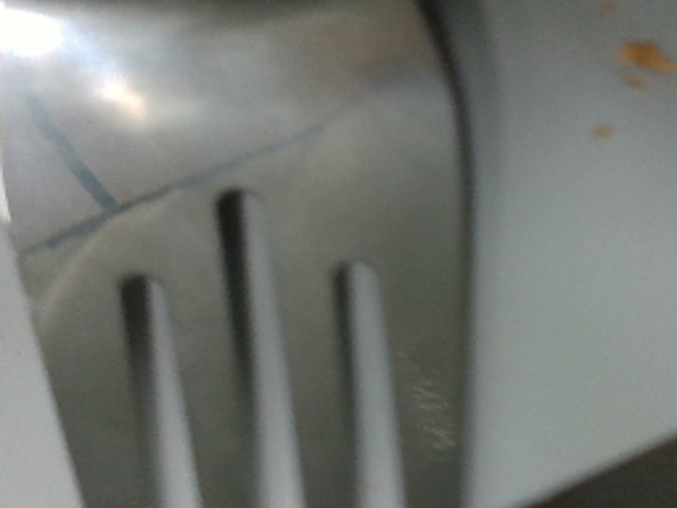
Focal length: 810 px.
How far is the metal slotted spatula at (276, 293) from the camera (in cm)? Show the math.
True size: about 4.2 cm
Edge pixels: (30, 293), (464, 293)
Apparent size = 464 - 30 = 434 px
Distance from the camera = focal length * true size / apparent size = 810 * 4.2 / 434 = 7.8 cm
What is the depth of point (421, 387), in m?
0.087
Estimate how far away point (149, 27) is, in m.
0.067
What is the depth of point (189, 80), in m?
0.070
